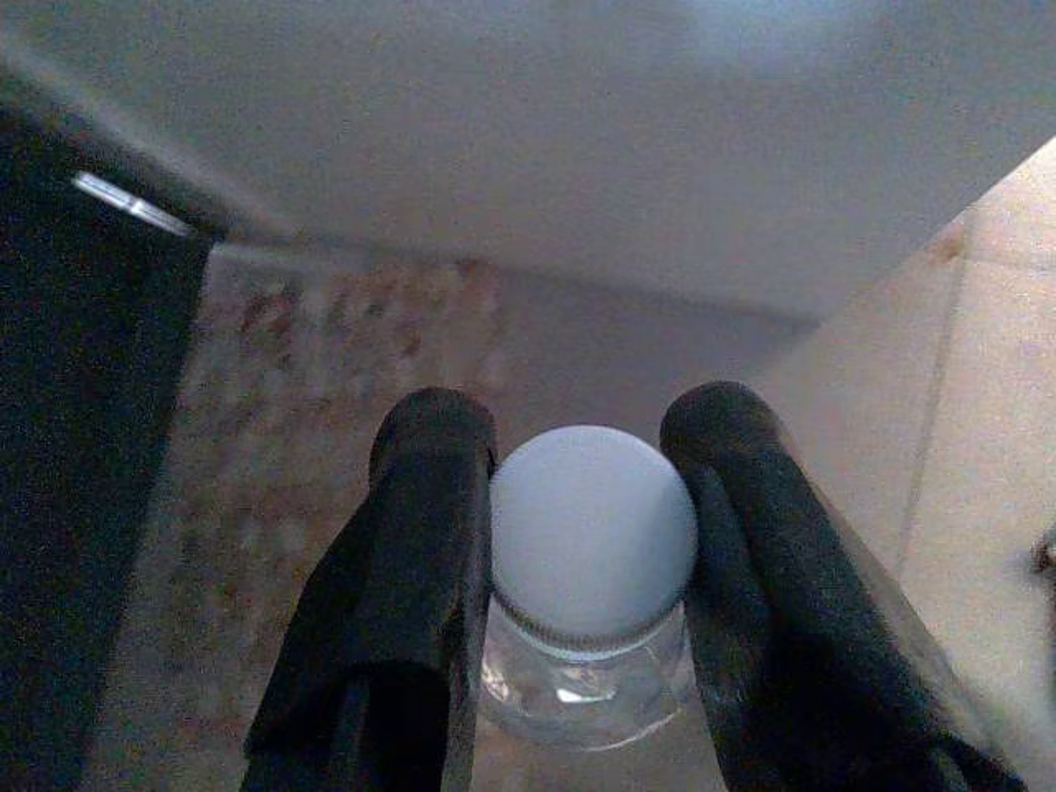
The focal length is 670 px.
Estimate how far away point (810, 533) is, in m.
0.064
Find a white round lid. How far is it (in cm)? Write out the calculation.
Pixel: (591, 507)
Endpoints: (593, 426), (593, 644)
Span in pixels = 644 - 426 = 218 px
Actual span ≈ 2.7 cm
Depth = focal length * actual span / span in pixels = 670 * 2.7 / 218 = 8.3 cm
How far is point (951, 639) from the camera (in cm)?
57.6
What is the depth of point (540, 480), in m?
0.084
